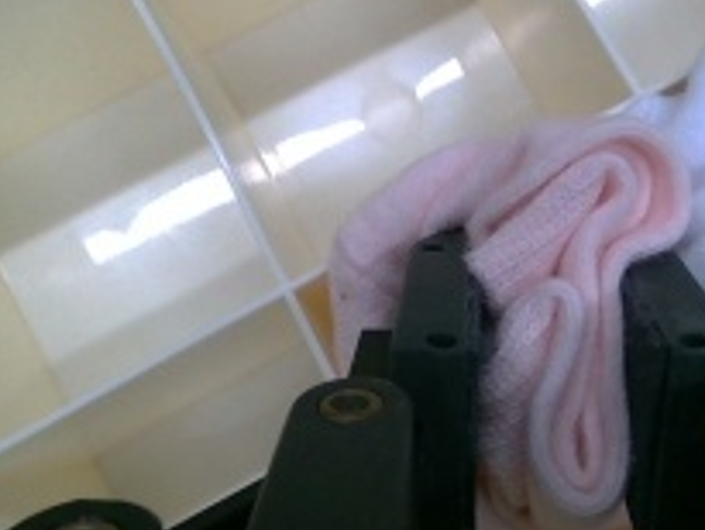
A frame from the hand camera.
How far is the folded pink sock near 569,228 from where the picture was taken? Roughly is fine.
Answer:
About 8 centimeters.
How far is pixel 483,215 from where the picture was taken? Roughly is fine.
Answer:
About 9 centimeters.
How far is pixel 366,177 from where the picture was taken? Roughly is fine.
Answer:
About 16 centimeters.
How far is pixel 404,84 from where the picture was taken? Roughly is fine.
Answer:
About 16 centimeters.
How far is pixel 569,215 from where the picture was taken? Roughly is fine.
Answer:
About 8 centimeters.
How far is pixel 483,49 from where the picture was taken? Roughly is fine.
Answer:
About 16 centimeters.
